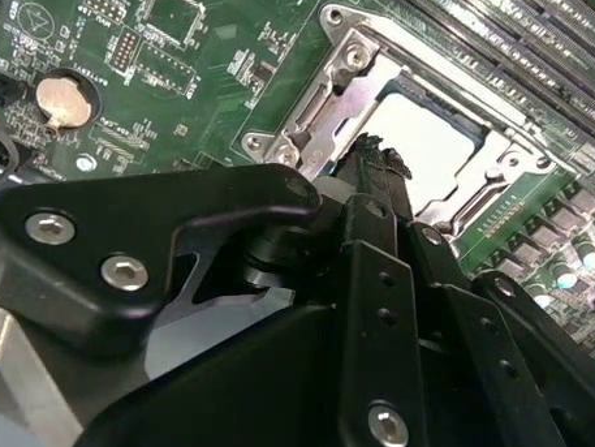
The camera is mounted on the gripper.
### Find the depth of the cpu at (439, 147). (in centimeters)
It's about 18.1 centimeters away.

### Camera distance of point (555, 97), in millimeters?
168 millimeters or so.

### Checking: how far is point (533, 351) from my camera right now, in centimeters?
10.1 centimeters, roughly.

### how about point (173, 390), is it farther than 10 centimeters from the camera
no

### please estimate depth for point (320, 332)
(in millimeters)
The depth is 83 millimeters.

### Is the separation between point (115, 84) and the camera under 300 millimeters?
yes

